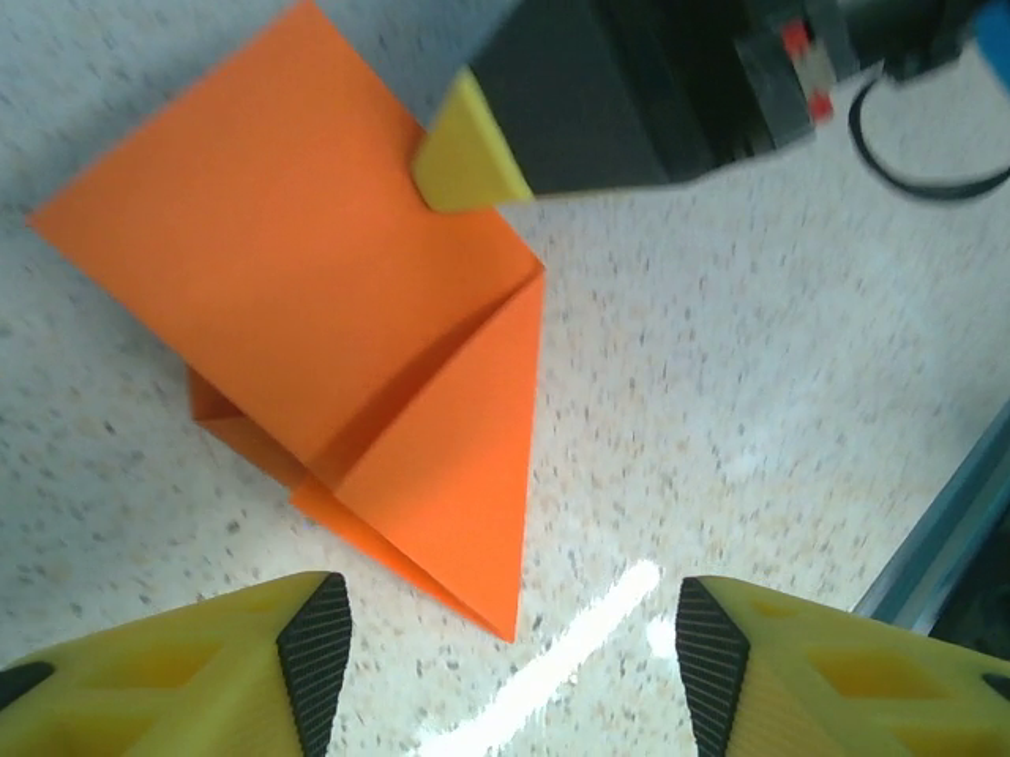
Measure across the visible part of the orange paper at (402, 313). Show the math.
Real span ≈ 11.2 cm
Opposite edges: (243, 453), (505, 223)
Span in the image = √((505 - 243)² + (453 - 223)²) = 349 px
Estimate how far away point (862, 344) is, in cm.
31.6
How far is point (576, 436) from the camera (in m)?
0.246
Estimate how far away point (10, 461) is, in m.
0.179
